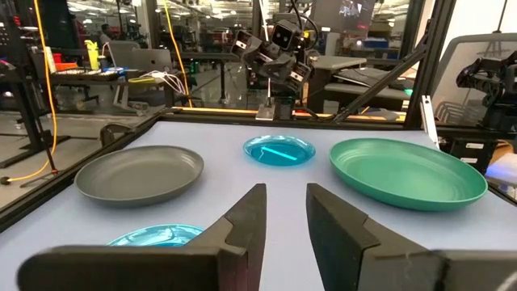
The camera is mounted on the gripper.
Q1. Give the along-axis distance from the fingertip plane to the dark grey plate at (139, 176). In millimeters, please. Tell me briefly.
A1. The dark grey plate: 319 millimeters.

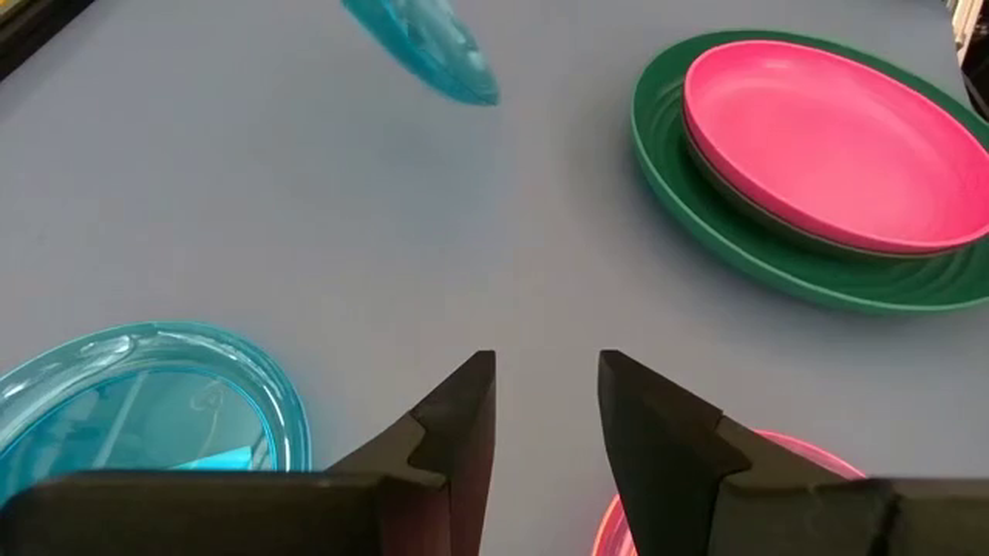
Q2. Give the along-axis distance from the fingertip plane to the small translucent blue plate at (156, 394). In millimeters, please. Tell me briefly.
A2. The small translucent blue plate at (156, 394): 95 millimeters.

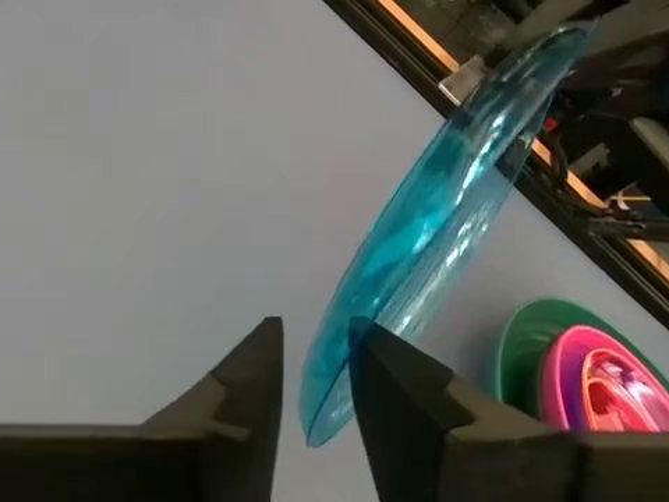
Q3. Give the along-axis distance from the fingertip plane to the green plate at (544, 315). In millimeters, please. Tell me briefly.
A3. The green plate: 196 millimeters.

